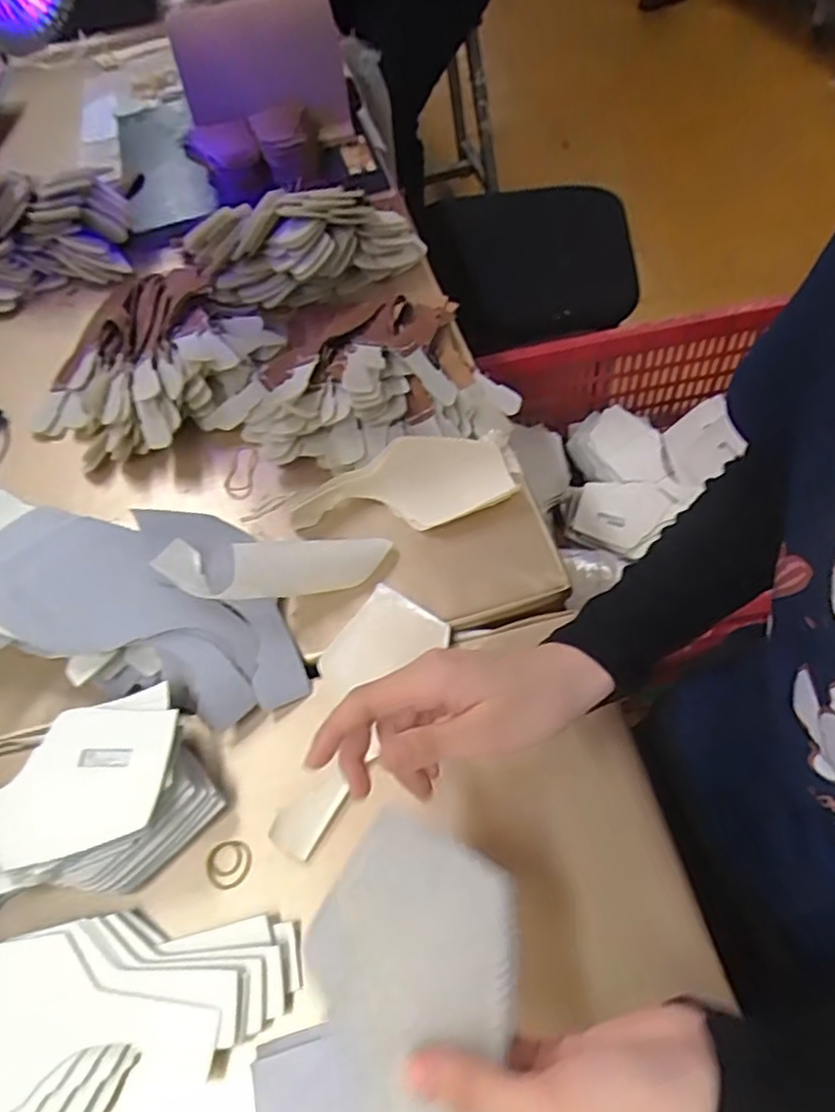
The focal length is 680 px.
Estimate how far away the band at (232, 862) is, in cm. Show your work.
Edges: (229, 840), (229, 890)
Physical size: about 3.1 cm
Apparent size = 890 - 840 = 50 px
Distance from the camera = focal length * physical size / apparent size = 680 * 3.1 / 50 = 42.2 cm
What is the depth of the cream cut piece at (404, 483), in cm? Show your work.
Edges: (316, 489), (517, 491)
Physical size: about 15.8 cm
Apparent size = sqrt((517 - 316)^2 + (491 - 489)^2) = 201 px
Distance from the camera = focal length * physical size / apparent size = 680 * 15.8 / 201 = 53.5 cm
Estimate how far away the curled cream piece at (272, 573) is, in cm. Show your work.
Edges: (150, 564), (382, 564)
Physical size: about 16.9 cm
Apparent size = 382 - 150 = 232 px
Distance from the camera = focal length * physical size / apparent size = 680 * 16.9 / 232 = 49.5 cm
